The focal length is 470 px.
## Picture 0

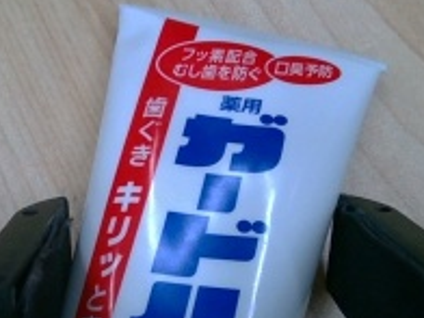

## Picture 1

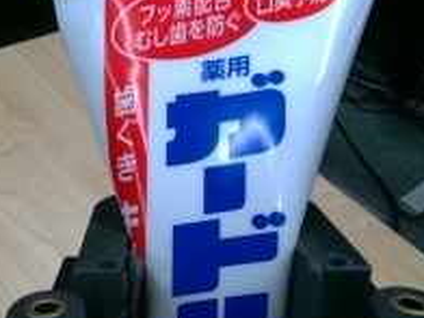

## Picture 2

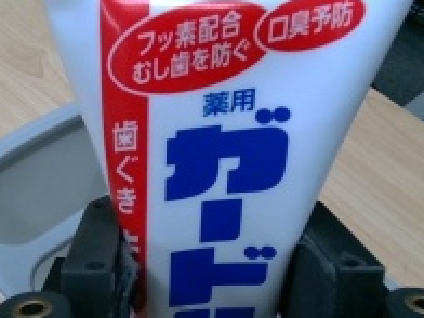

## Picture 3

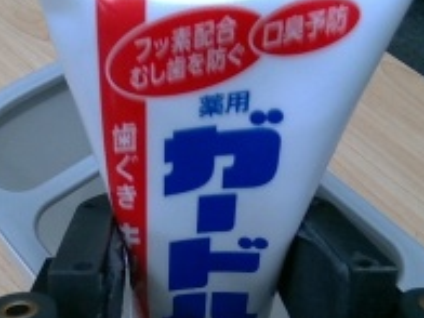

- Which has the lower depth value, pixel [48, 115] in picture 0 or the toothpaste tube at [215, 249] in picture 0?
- The toothpaste tube at [215, 249] in picture 0.
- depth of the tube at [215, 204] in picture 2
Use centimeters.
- About 7.4 centimetres.
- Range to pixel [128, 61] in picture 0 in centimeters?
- About 10.1 centimetres.
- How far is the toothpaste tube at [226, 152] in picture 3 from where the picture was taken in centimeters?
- About 6.9 centimetres.
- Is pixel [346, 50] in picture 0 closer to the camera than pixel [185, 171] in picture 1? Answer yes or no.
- No.
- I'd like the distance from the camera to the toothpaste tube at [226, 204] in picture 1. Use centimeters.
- About 7.8 centimetres.
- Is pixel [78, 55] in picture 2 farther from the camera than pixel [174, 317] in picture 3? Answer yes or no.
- No.
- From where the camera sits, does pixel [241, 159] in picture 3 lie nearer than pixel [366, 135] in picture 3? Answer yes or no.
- Yes.
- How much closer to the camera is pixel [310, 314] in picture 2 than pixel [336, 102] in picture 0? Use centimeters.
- 2.5 centimetres.
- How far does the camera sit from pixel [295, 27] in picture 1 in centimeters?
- About 7.4 centimetres.
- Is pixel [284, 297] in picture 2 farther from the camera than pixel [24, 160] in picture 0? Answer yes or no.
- No.
